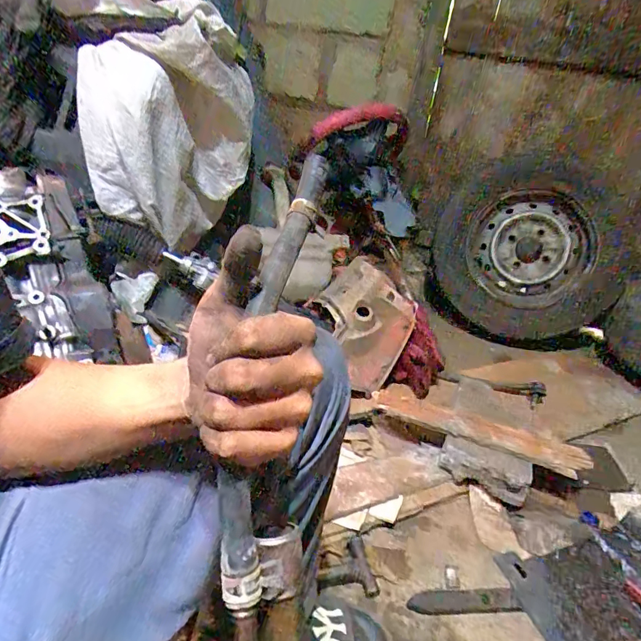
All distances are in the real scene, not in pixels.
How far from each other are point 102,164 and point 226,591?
908 mm

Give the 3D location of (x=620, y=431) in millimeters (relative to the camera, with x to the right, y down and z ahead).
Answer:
(730, 269, 1084)

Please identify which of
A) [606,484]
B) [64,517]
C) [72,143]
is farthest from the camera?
[72,143]

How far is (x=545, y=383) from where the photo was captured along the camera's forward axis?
1.113 metres

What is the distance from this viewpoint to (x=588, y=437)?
1.055 meters

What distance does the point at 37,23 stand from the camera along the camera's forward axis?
817 mm

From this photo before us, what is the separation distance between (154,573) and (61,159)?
879 mm

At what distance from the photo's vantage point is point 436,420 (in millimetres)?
914

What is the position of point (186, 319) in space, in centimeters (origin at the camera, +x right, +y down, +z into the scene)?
(-32.8, -0.3, 106.8)

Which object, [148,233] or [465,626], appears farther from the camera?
[148,233]

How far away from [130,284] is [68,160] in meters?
0.297

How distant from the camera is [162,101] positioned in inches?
32.73

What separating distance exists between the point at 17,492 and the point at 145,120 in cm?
74.4

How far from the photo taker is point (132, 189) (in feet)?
3.034

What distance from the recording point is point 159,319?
42.15 inches

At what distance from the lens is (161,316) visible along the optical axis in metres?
1.069

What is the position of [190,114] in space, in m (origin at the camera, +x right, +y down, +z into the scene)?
(-0.273, -0.433, 0.900)

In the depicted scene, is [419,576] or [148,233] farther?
[148,233]

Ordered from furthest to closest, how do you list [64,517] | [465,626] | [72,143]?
[72,143]
[465,626]
[64,517]

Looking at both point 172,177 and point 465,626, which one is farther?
point 172,177

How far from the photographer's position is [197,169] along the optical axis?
1010mm

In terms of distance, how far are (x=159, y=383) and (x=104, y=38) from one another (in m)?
0.853

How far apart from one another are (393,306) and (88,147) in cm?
74.4
